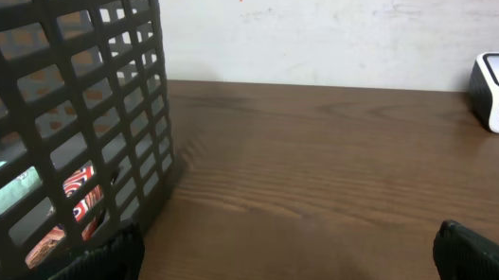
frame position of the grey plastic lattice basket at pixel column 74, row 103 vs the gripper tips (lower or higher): higher
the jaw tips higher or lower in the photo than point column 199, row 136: lower
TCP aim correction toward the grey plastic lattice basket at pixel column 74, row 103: 0.128 metres left, 0.004 metres up
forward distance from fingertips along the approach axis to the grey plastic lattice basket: 0.102 metres
